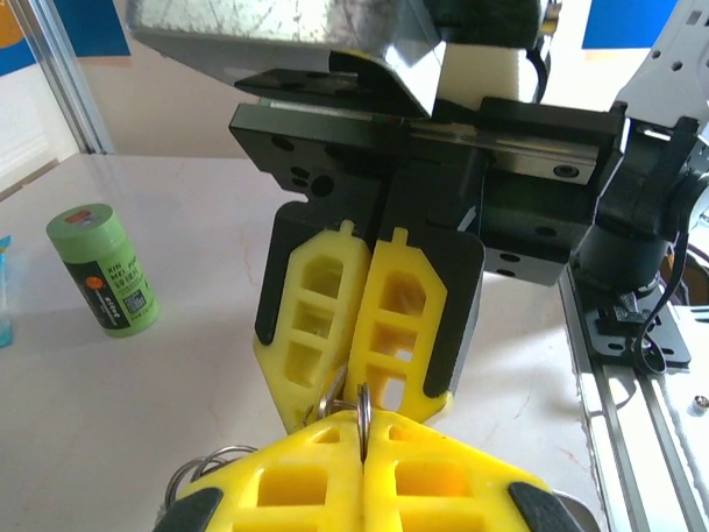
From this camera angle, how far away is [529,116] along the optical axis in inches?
4.24

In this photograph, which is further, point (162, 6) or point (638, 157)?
point (638, 157)

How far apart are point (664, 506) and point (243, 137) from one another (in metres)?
0.304

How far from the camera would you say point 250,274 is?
0.458 meters

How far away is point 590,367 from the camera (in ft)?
1.123

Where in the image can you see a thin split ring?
(364, 410)

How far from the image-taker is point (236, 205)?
0.568 meters

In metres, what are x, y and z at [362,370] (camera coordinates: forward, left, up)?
(0.113, -0.002, -0.026)

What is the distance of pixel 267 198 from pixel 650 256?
41.5cm

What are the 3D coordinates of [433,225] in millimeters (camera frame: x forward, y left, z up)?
(108, -19, 10)

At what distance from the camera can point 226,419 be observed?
327 millimetres

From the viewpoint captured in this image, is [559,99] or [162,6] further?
[559,99]

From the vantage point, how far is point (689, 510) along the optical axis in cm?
25.8

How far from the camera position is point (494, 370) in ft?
1.131

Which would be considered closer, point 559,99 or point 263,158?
point 263,158

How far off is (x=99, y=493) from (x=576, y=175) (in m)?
0.328

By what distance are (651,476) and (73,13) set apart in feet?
2.923

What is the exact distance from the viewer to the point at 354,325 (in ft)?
0.380
